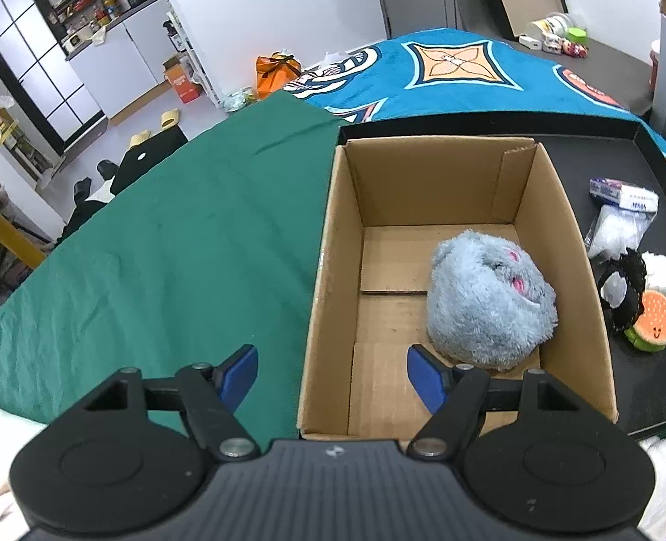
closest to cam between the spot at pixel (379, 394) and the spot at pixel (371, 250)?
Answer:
The spot at pixel (379, 394)
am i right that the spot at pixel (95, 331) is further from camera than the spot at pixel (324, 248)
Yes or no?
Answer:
Yes
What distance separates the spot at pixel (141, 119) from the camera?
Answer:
Approximately 176.7 centimeters
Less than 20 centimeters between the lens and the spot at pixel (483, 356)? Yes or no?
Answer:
Yes
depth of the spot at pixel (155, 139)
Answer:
Approximately 101.3 centimeters
